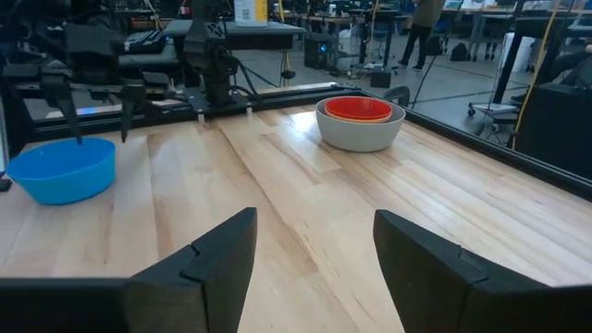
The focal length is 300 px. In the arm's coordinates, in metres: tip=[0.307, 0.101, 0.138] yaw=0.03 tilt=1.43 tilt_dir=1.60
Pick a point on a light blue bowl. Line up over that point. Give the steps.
Light blue bowl: at (54, 186)
Where the gripper would land: below the image
Offset right in the image ≈ -0.298 m
Offset up in the image ≈ 0.214 m
Image right, in the arm's axes = (cos(yaw), sin(yaw)) = (cos(0.03), sin(0.03)) = (1.000, 0.030)
Image up, in the arm's axes = (-sin(yaw), cos(yaw)) = (-0.030, 1.000)
Move = offset right · image right + offset up · image up = -0.298 · (1.000, 0.030) + 0.214 · (-0.030, 1.000) = (-0.304, 0.205) m
Goal = tip + move = (0.307, 0.101) + (-0.304, 0.205) = (0.003, 0.306) m
Distance to move = √((-0.304)² + 0.205²) = 0.367 m
Lined up to begin with (within 0.02 m)? 0.367 ≥ 0.02, so no
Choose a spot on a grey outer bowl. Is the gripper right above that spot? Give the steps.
Grey outer bowl: at (354, 137)
Where the gripper would land: below the image
Offset right in the image ≈ 0.088 m
Offset up in the image ≈ 0.376 m
Image right, in the arm's axes = (cos(yaw), sin(yaw)) = (cos(0.03), sin(0.03)) = (1.000, 0.030)
Image up, in the arm's axes = (-sin(yaw), cos(yaw)) = (-0.030, 1.000)
Move = offset right · image right + offset up · image up = 0.088 · (1.000, 0.030) + 0.376 · (-0.030, 1.000) = (0.077, 0.379) m
Goal = tip + move = (0.307, 0.101) + (0.077, 0.379) = (0.384, 0.480) m
Distance to move = √(0.077² + 0.379²) = 0.387 m
Lined up (within 0.02 m)? 0.387 ≥ 0.02, so no
